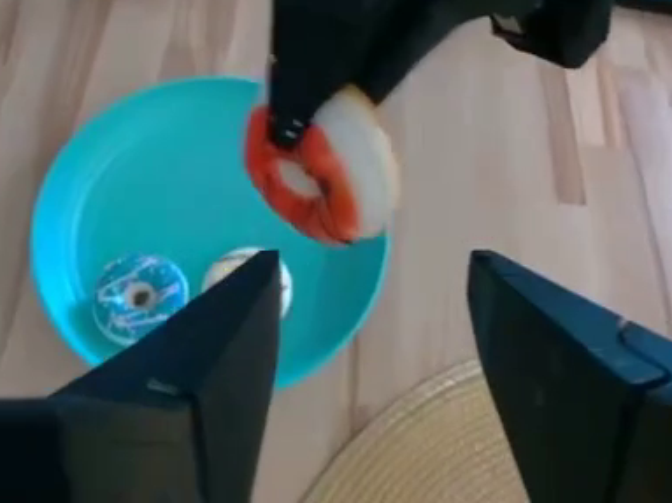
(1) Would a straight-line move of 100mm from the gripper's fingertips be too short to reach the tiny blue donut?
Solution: Yes.
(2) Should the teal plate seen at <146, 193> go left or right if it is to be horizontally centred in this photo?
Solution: right
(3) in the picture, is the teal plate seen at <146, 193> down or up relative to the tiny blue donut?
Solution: up
